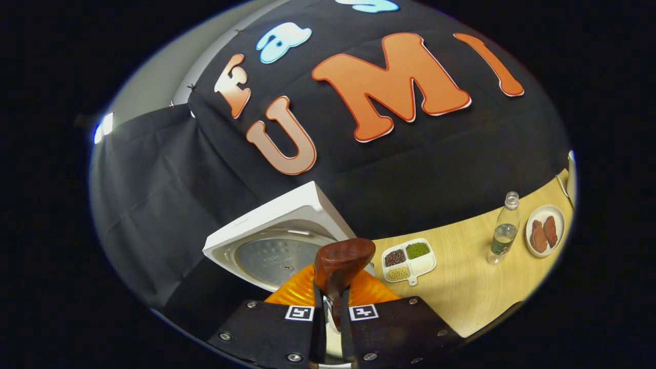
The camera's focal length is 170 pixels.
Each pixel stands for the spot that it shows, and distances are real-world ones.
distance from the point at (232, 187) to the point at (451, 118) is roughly 90.4 centimeters
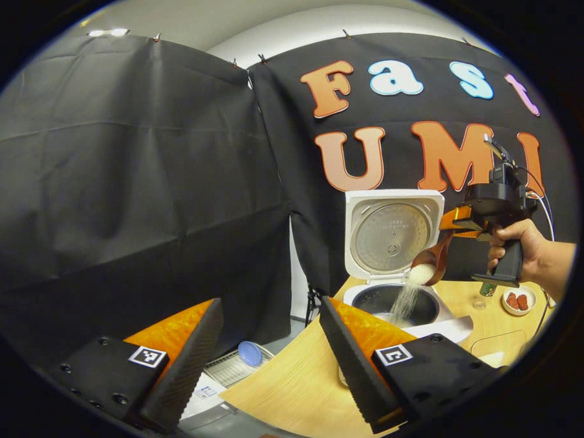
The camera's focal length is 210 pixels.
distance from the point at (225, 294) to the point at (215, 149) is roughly 66.9 centimeters
